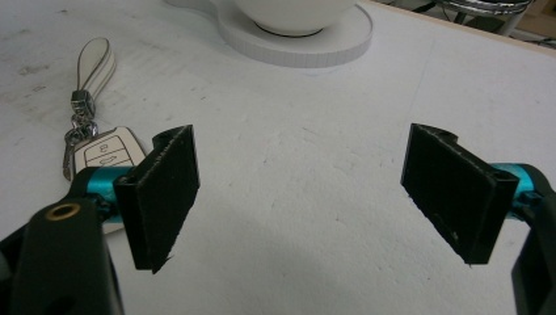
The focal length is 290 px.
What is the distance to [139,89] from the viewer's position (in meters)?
0.23

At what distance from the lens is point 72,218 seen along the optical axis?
6.2cm

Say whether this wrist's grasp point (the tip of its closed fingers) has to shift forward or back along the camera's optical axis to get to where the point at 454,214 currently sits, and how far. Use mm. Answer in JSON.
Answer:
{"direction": "back", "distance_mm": 32}

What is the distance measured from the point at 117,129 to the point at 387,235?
0.563 ft

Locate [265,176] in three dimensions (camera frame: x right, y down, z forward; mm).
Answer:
(-8, 12, 179)

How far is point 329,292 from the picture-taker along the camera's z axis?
13.6 cm

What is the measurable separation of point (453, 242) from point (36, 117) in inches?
10.10

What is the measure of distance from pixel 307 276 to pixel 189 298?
57mm

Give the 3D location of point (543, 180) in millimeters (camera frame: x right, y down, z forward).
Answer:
(72, 6, 77)

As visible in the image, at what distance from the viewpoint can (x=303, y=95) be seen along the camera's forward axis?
0.24 metres

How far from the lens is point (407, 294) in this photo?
138 millimetres

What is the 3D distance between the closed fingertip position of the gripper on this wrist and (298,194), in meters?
0.06

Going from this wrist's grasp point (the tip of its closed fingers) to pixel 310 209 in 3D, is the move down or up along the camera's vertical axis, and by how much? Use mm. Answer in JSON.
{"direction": "down", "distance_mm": 24}

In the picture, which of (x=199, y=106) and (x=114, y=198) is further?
(x=199, y=106)

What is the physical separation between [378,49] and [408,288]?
24.0cm

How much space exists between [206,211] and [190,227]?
0.01 m

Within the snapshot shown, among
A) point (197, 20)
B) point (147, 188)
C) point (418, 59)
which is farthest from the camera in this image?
point (197, 20)

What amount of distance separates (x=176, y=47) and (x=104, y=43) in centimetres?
6.1

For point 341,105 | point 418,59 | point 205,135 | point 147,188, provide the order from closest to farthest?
point 147,188 → point 205,135 → point 341,105 → point 418,59

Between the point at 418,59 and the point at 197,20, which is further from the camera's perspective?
the point at 197,20

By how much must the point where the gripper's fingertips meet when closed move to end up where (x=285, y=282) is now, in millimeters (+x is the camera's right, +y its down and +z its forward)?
(-5, 54, 25)

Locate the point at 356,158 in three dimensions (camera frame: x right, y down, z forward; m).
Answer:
(0.053, 0.001, 0.194)

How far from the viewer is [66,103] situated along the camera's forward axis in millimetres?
212

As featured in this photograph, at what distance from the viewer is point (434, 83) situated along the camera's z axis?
0.857ft

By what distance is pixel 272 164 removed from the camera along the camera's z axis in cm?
18.5

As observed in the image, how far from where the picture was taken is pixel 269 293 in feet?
0.44

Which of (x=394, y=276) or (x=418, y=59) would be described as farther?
(x=418, y=59)
